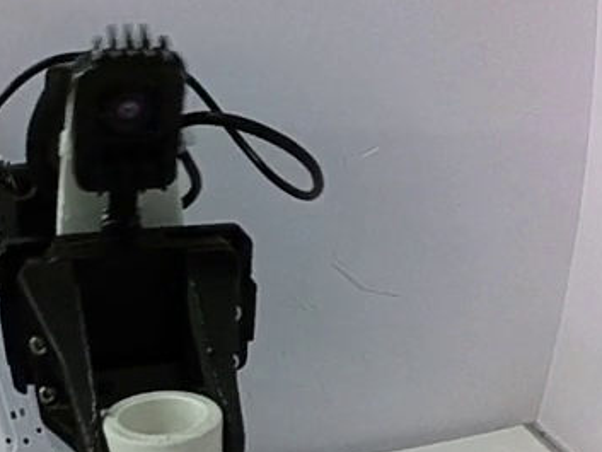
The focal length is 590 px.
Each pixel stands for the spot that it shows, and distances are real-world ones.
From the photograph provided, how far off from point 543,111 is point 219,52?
482 mm

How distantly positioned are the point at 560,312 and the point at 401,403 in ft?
1.046

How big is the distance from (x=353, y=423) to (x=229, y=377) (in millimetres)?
735

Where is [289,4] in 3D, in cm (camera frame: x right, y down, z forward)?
(-1.2, -26.9, 68.1)

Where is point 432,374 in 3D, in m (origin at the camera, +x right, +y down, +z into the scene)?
(0.206, 0.227, 0.877)

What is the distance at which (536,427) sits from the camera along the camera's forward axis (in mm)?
960

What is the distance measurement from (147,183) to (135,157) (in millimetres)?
11

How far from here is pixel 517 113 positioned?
810 millimetres

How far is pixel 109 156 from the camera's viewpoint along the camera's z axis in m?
0.179

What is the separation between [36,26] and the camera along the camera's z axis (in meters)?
0.603

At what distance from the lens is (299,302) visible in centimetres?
78.2

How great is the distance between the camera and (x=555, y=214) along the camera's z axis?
874 millimetres

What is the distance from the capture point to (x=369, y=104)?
2.434ft

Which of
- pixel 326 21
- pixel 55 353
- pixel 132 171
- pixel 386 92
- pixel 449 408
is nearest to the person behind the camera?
pixel 55 353

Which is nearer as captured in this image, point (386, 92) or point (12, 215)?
point (12, 215)

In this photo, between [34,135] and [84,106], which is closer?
[84,106]

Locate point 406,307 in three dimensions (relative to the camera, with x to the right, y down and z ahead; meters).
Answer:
(0.153, 0.116, 0.833)

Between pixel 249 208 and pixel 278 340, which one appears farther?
pixel 278 340

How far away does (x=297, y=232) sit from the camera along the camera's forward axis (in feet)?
2.485

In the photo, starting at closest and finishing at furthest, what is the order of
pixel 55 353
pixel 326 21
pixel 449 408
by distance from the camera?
pixel 55 353, pixel 326 21, pixel 449 408

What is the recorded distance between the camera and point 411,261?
2.683 feet

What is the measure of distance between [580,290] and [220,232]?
824 mm

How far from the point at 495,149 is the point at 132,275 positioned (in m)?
0.711
